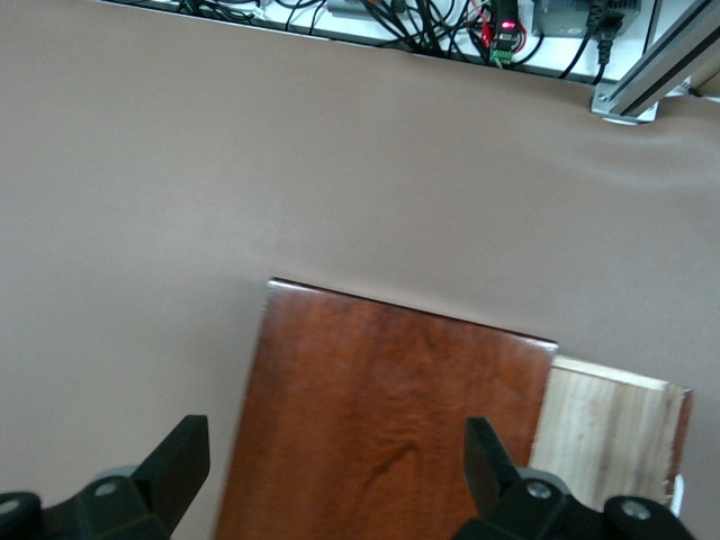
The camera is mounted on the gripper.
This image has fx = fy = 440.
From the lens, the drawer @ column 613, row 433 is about 44.0cm away.
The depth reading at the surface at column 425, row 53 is 62.0cm.
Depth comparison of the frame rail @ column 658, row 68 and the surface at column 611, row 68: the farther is the surface at column 611, row 68.
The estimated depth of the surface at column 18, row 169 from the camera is 67.1cm.
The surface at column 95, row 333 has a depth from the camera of 64.0cm.
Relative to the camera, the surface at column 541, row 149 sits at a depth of 58.8cm.
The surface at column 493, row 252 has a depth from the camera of 58.5cm.
